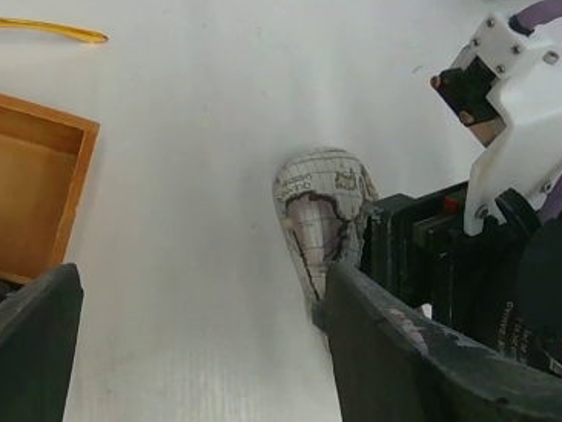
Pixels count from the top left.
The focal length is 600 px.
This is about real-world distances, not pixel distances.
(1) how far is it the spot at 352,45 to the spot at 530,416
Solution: 395 millimetres or so.
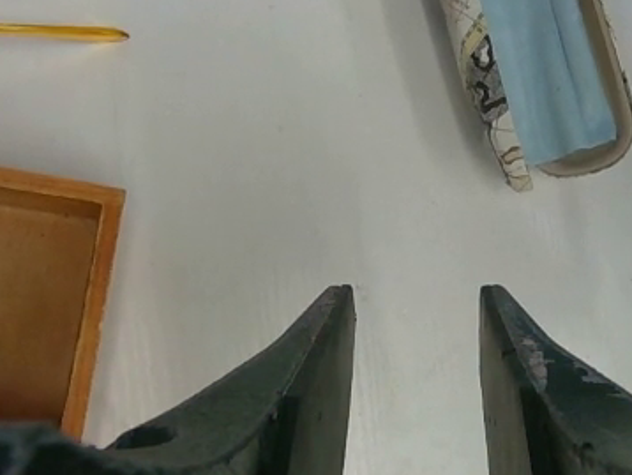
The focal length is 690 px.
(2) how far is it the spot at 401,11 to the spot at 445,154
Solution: 76 millimetres or so.
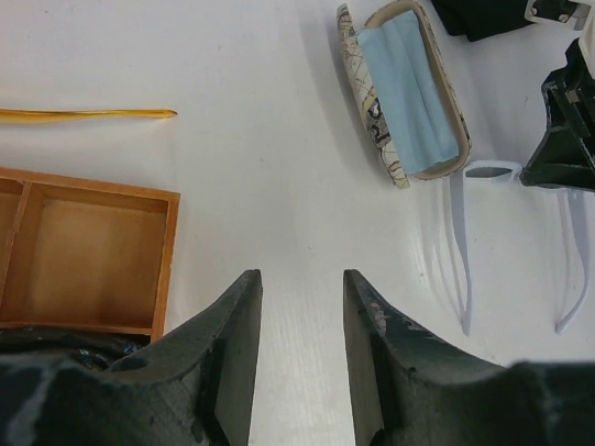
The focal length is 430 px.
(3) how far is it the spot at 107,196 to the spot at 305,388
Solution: 199 millimetres or so.
